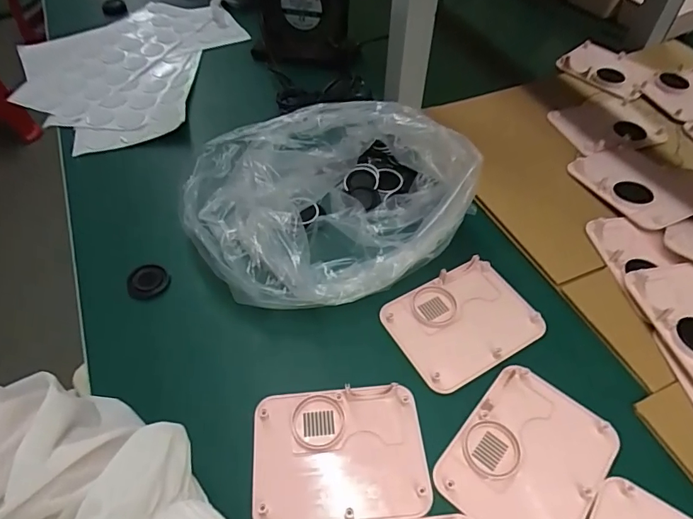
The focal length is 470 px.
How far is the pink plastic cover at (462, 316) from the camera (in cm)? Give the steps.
Edge pixels: (406, 357), (514, 289)
Real size ≈ 11.4 cm
Size in pixels = √((514 - 406)² + (357 - 289)²) = 128 px
Distance = focal length × real size / size in pixels = 470 × 11.4 / 128 = 41.9 cm
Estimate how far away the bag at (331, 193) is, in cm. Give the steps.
Edge pixels: (194, 246), (481, 156)
Real size ≈ 28.8 cm
Size in pixels = √((481 - 194)² + (246 - 156)²) = 301 px
Distance = focal length × real size / size in pixels = 470 × 28.8 / 301 = 45.0 cm
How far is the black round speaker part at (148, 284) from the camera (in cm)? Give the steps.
Edge pixels: (126, 281), (170, 281)
Real size ≈ 4.2 cm
Size in pixels = 170 - 126 = 44 px
Distance = focal length × real size / size in pixels = 470 × 4.2 / 44 = 44.9 cm
